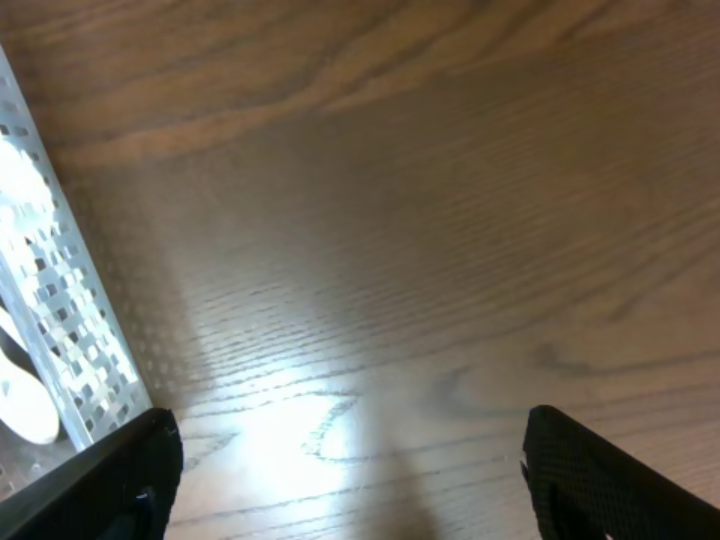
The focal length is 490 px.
Operator: Sideways adjustment for the soft glare located at (305, 428)? Use cm. Round it.
Robot: Left: 3 centimeters
Operator: How far away along the pointing direction is the soft glare located at (305, 428) from the gripper fingertips? Use cm. Round it.
Robot: 18 centimeters
